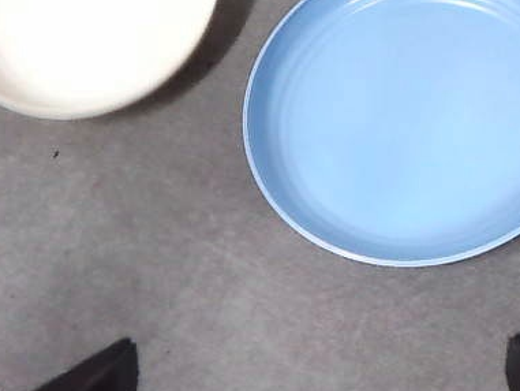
Camera distance of the white plate at column 73, row 15? Answer: 45.4 cm.
Camera distance of the blue plate at column 425, row 100? Answer: 36.6 cm.
I need to center on the white plate at column 73, row 15. Shift left or right? Answer: Left.
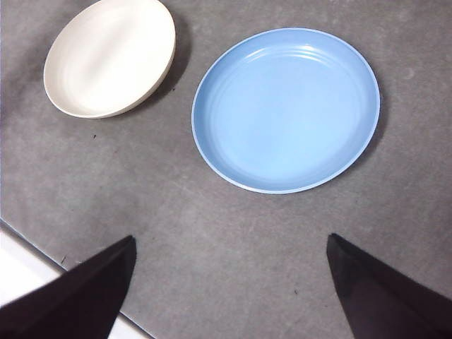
Camera distance of the white plate at column 110, row 58? Answer: 45.3 cm.
Camera distance of the blue plate at column 286, row 105? Answer: 36.4 cm.
I need to center on the white plate at column 110, row 58. Shift left or right? Answer: Left.
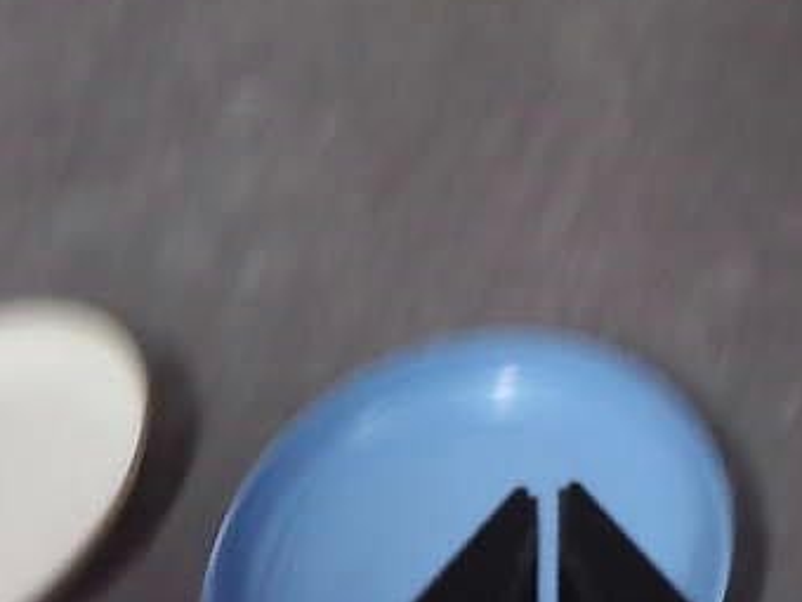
Camera distance of the blue plate at column 390, row 470? Answer: 44.6 cm.
I need to center on the blue plate at column 390, row 470. Shift left or right? Answer: Left.
